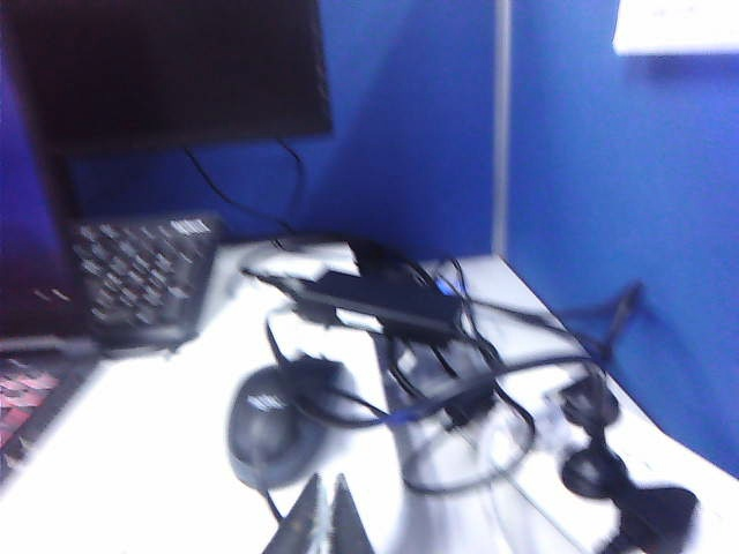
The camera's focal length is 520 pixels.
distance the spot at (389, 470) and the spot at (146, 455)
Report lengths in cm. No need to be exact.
14 cm.
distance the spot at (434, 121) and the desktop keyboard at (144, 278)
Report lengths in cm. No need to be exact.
37 cm.
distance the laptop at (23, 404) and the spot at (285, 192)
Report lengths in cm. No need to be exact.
38 cm.
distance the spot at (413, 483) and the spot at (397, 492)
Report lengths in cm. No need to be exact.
9 cm.
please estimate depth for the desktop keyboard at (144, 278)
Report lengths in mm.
445 mm.
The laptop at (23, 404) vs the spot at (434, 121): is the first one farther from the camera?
Nope.
